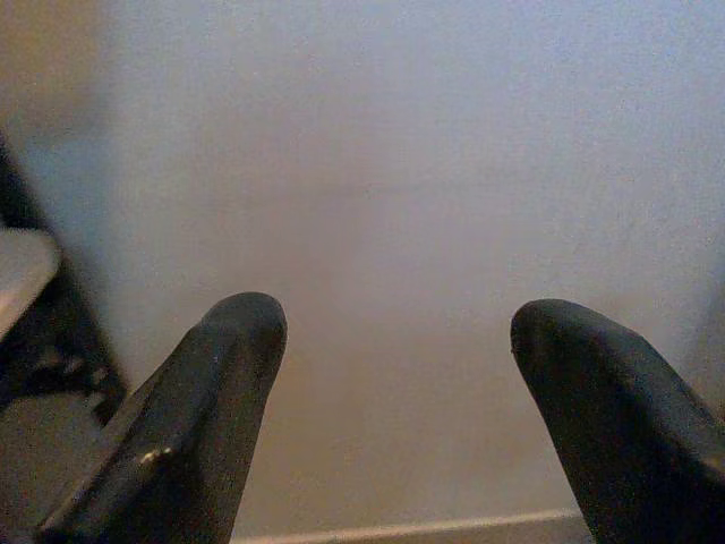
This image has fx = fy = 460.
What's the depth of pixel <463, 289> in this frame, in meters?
0.410 meters.
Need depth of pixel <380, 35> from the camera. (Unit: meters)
0.285 meters.
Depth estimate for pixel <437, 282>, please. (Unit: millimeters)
404 millimeters.
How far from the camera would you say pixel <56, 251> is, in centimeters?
33.1 centimeters.
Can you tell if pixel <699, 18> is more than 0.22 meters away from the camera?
Yep.
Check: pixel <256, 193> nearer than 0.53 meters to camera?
Yep.
